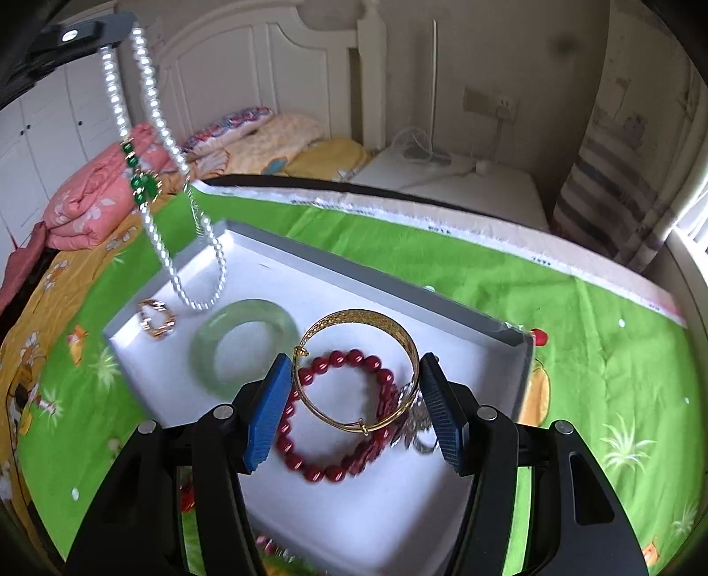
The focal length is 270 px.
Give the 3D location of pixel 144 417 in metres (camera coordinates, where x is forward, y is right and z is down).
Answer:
(0.145, -0.163, 0.096)

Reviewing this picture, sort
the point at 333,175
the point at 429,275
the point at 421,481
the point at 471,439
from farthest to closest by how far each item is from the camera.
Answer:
the point at 333,175 > the point at 429,275 > the point at 421,481 > the point at 471,439

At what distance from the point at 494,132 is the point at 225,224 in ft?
2.83

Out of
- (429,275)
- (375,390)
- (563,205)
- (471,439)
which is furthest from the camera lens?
(563,205)

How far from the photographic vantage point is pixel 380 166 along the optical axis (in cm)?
72.4

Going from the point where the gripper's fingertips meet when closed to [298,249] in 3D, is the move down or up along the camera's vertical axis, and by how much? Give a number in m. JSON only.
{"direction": "up", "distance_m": 0.072}

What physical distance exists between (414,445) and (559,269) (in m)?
0.23

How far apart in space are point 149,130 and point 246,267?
1.14 metres

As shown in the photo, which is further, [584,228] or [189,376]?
[584,228]

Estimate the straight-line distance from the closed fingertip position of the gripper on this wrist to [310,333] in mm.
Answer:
30

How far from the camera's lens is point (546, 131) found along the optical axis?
23.69 inches

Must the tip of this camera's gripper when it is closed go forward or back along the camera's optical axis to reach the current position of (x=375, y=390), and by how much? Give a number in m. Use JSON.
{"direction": "forward", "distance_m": 0.033}

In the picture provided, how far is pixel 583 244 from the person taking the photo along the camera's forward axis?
483mm

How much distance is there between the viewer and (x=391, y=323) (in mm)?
135

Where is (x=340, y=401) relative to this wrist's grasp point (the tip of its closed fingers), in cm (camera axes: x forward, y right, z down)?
(3.0, -1.1, 3.0)

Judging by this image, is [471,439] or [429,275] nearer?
[471,439]

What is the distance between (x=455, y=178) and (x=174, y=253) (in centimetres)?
68.0

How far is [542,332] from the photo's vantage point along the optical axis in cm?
18.4

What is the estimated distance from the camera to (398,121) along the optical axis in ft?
2.62

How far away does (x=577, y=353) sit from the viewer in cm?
16.7

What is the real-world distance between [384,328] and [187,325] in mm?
168

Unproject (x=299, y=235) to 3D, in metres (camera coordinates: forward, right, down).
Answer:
(0.273, -0.059, -0.059)

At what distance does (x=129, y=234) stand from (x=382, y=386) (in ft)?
2.90

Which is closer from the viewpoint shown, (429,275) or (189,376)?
(189,376)

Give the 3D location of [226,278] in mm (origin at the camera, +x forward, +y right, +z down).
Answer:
(231, -119, -13)

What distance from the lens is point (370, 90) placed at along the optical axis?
2.353 ft

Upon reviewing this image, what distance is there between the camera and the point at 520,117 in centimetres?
61.6
